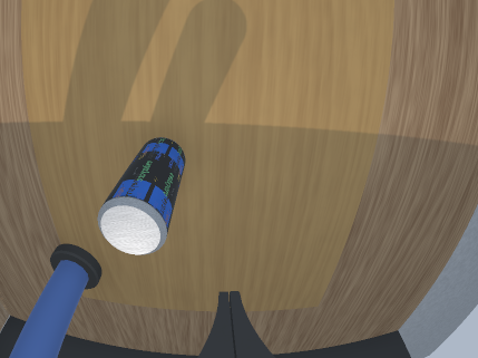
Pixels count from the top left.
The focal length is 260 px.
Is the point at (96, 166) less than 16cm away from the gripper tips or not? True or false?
false
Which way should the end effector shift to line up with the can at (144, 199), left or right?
left
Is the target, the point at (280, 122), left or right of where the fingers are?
right
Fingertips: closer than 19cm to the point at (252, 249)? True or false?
false
